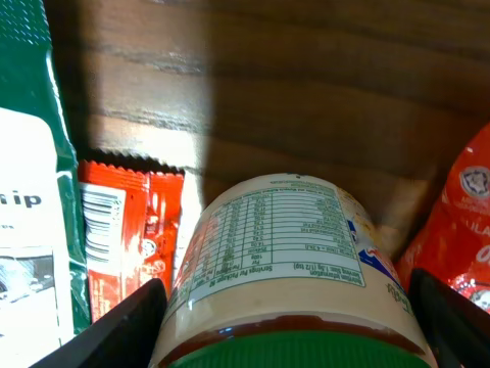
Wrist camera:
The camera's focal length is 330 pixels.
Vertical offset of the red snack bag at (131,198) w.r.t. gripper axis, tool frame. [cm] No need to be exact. 2 cm up
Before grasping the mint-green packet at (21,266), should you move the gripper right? no
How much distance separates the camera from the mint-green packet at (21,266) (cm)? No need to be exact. 11 cm
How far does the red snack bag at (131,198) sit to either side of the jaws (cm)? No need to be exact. 5 cm left
